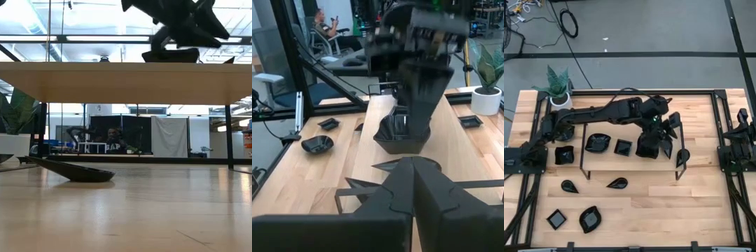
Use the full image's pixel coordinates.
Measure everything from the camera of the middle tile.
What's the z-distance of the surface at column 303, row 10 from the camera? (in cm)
Approximately 489.4 centimeters
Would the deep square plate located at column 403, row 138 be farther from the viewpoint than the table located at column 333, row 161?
Nope
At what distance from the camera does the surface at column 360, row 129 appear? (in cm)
Approximately 76.8 centimeters
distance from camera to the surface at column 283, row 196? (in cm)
Approximately 54.1 centimeters
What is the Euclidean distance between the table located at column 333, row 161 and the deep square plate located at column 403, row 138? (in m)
Approximately 0.322 meters
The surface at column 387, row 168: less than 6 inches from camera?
Nope
